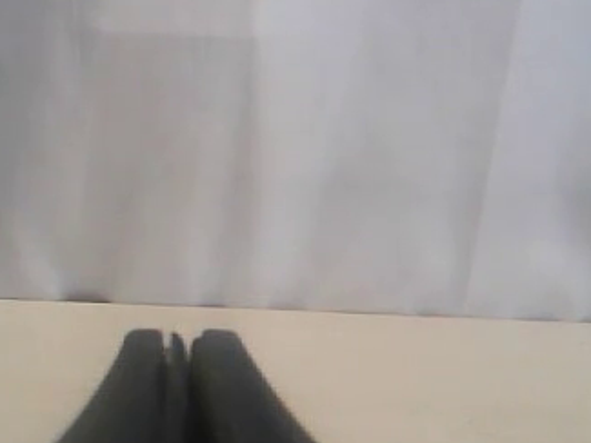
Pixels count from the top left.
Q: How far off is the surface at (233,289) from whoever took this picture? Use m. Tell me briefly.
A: The camera sees the surface at (233,289) at a depth of 0.71 m.
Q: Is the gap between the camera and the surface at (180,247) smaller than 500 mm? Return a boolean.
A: false
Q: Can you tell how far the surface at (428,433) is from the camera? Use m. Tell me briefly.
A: Measured from the camera, the surface at (428,433) is 0.57 m away.
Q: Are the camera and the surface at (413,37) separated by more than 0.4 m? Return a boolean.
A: true
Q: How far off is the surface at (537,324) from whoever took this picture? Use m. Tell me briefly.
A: The surface at (537,324) sits 0.73 m from the camera.
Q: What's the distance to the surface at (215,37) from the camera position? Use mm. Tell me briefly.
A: The surface at (215,37) lies at roughly 632 mm from the camera.
